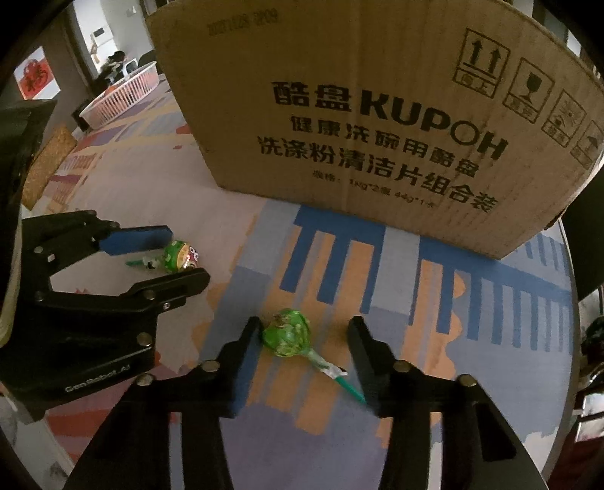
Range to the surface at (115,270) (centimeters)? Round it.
15
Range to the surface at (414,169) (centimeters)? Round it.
10
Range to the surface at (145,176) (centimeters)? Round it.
20
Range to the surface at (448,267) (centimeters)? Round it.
14
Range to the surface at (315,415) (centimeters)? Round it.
11
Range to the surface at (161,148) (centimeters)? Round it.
22
